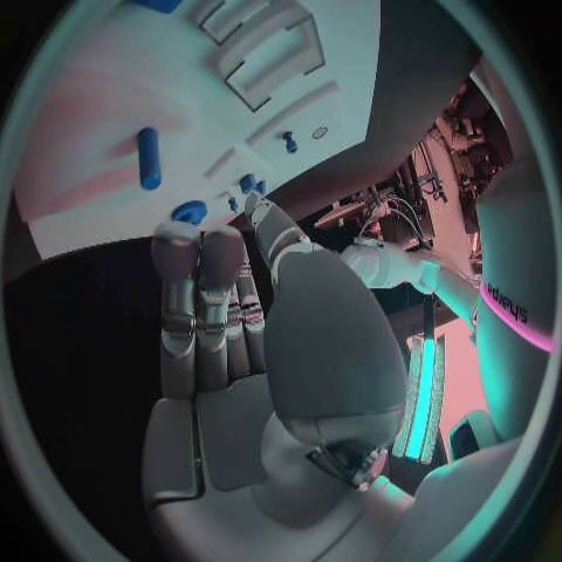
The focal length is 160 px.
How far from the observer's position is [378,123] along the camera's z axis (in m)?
0.186

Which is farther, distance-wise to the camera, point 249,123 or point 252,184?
point 252,184

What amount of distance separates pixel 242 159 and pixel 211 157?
0.044 m

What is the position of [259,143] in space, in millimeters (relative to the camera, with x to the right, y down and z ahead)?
(-22, -131, 164)

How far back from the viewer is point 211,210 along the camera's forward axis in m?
0.280

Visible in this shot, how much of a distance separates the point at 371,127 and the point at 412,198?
0.490 metres

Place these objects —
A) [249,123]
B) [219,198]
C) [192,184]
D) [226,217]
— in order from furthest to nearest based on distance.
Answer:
[226,217] > [219,198] > [192,184] > [249,123]

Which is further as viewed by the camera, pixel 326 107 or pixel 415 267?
pixel 415 267

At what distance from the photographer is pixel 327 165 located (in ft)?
0.985

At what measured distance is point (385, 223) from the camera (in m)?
1.186

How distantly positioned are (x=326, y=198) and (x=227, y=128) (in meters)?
0.512

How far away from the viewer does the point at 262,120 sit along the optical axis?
0.440 ft

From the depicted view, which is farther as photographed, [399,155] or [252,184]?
[399,155]

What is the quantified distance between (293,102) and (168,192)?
172mm

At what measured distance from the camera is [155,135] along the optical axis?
0.255ft

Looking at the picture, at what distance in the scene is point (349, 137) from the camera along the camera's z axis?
212mm

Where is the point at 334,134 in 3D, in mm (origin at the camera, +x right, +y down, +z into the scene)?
(85, -177, 193)

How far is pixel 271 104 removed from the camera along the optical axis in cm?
11.8

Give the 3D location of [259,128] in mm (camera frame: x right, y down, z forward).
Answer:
(-20, -133, 144)

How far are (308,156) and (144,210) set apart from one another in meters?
0.260

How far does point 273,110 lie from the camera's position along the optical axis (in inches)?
4.97

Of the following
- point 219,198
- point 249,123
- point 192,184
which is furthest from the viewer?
point 219,198

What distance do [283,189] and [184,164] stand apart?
0.246 m
